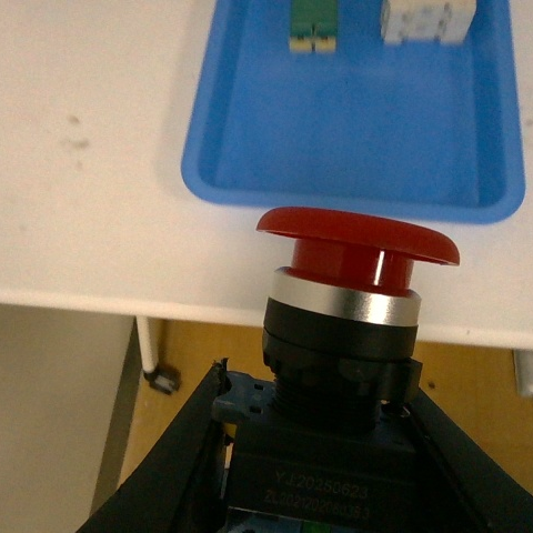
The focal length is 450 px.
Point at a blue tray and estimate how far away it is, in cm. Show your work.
Location: (351, 146)
Opposite edges: (192, 112), (518, 112)
Size in pixels = 518 − 192 = 326 px
True size ≈ 26.9 cm
Depth = focal length × true size ÷ size in pixels = 450 × 26.9 ÷ 326 = 37.1 cm
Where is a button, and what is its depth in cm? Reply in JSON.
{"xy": [351, 322], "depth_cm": 7.5}
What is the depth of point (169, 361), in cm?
111.9
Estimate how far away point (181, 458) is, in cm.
6.9
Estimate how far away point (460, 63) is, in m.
0.411
